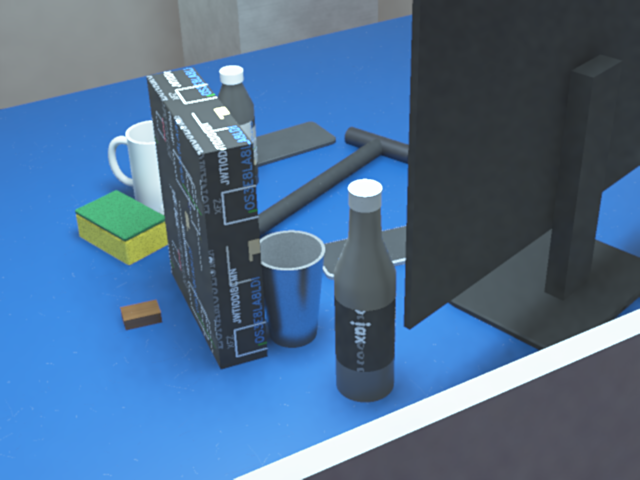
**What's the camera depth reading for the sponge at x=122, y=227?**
47.5 inches

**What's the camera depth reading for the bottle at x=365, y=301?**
36.4 inches

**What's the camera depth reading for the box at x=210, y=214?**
37.0 inches

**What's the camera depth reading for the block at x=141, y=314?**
43.4 inches

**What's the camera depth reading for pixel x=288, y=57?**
68.8 inches

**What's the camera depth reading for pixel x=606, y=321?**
42.6 inches

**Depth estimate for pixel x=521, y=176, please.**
38.9 inches

